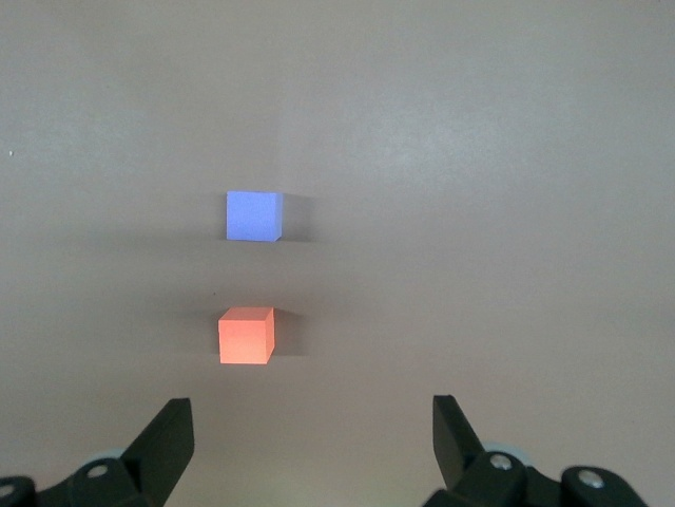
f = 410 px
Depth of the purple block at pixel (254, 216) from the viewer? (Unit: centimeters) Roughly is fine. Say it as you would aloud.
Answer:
fifty centimetres
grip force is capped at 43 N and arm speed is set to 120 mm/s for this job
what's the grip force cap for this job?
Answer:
the grip force is capped at 43 N.
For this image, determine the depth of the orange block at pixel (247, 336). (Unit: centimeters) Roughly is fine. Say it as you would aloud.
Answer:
fifty-three centimetres
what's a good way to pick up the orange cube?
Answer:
grip it gently by two opposite sides
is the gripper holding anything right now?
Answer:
no, it's empty
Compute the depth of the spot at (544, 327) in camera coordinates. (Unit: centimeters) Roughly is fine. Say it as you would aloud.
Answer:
fifty-eight centimetres
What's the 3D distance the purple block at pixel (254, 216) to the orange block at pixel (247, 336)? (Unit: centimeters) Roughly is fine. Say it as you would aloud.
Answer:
sixteen centimetres
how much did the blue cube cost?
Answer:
can't tell from the photo
